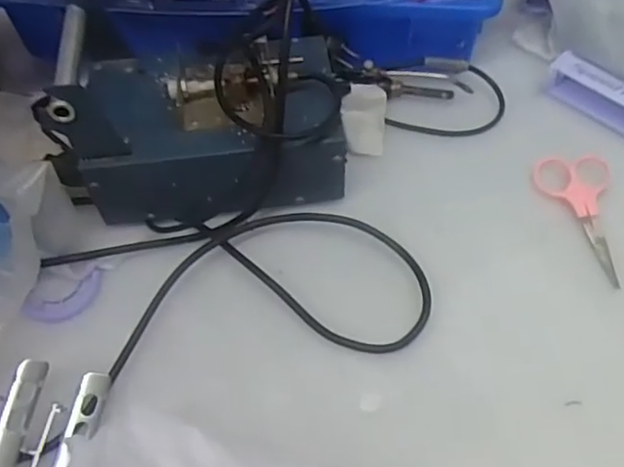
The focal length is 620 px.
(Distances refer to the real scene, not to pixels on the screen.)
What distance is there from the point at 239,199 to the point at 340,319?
11.3cm

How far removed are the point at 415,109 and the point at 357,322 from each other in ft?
0.663

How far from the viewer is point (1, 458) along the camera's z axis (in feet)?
1.148

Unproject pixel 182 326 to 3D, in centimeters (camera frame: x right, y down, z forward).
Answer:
(-8.6, 6.1, 40.9)

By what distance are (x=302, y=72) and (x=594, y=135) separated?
24.6 cm

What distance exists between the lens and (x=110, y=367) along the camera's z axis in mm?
388

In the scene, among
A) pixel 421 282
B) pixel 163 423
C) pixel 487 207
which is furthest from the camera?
pixel 487 207

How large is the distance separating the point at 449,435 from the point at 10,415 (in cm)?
25.8

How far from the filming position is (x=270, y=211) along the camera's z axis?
1.494 ft

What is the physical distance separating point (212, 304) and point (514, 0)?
16.11 inches

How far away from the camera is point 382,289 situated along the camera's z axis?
1.369ft

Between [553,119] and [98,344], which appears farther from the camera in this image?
[553,119]

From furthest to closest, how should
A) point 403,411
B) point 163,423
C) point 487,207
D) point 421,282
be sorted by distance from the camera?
point 487,207 > point 421,282 > point 403,411 > point 163,423

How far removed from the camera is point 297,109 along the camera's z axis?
1.398 feet

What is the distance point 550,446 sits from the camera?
1.182ft

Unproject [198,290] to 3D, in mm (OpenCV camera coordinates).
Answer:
(-78, 39, 422)

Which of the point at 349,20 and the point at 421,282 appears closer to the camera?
the point at 421,282

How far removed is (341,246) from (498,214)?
0.403 ft

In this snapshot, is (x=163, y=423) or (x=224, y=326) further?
(x=224, y=326)

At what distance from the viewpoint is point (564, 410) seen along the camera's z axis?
373 millimetres

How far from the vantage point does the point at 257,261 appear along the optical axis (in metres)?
0.435

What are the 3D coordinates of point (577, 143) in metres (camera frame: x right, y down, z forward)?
(0.213, -0.073, 0.499)

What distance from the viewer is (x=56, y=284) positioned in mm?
429
